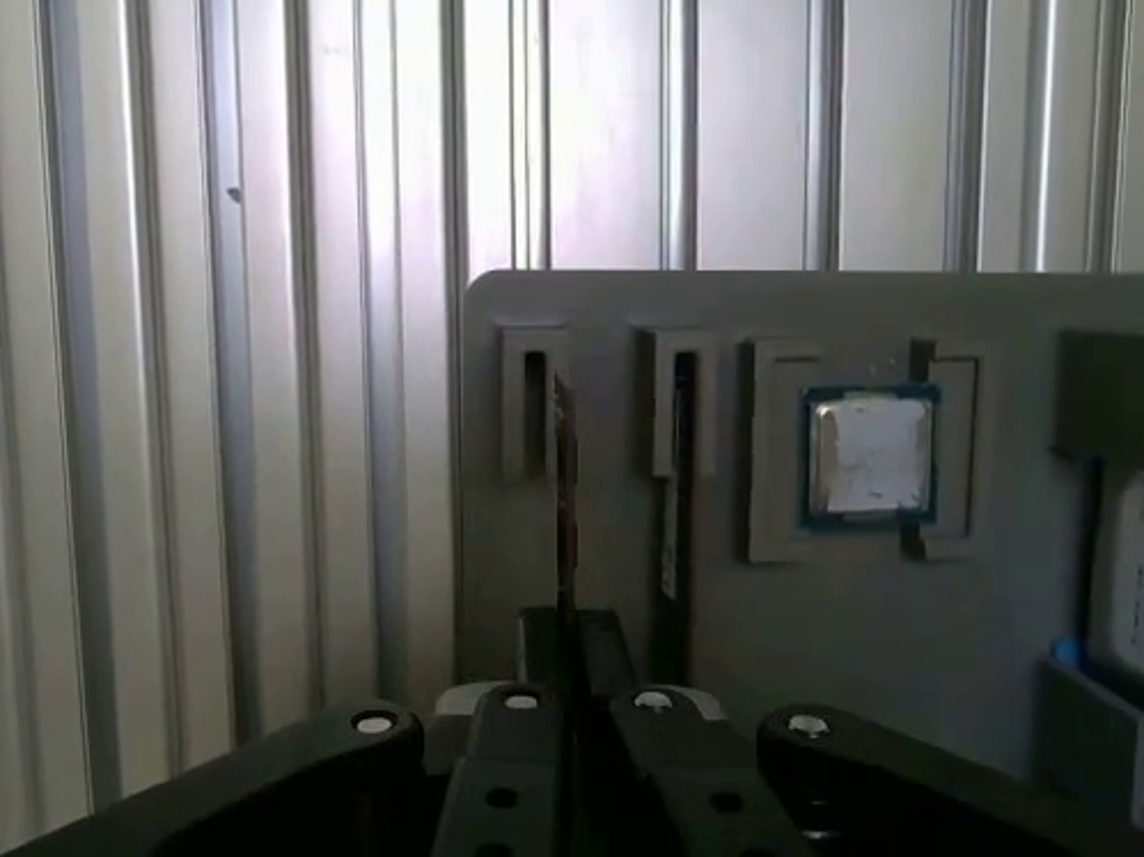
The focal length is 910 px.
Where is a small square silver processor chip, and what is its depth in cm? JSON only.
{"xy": [870, 447], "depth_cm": 22.6}
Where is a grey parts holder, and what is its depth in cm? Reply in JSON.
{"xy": [920, 626], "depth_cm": 24.3}
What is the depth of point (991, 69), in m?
0.237
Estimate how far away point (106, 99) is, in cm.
22.6
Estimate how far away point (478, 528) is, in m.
0.231
